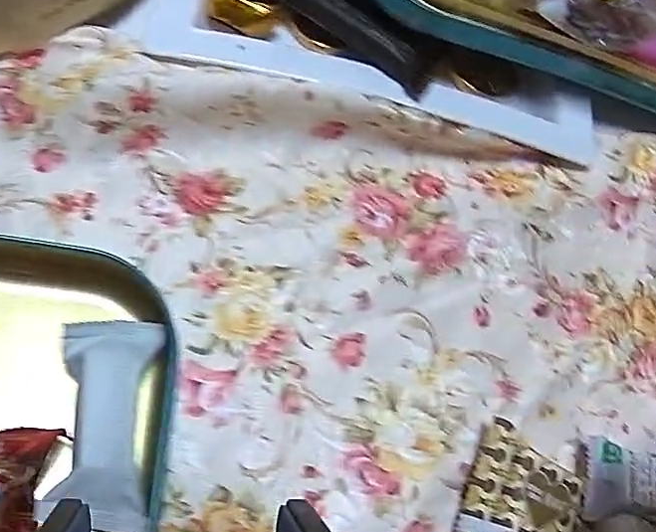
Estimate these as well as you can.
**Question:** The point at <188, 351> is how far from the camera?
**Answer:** about 29.0cm

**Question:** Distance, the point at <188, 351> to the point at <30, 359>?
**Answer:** about 6.3cm

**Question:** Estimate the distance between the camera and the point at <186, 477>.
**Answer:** about 27.0cm

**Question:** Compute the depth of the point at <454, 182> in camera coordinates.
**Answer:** about 35.1cm

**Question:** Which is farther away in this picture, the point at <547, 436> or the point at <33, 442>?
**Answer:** the point at <547, 436>

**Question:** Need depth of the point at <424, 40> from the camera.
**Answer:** about 34.7cm

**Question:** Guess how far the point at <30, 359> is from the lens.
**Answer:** about 26.9cm

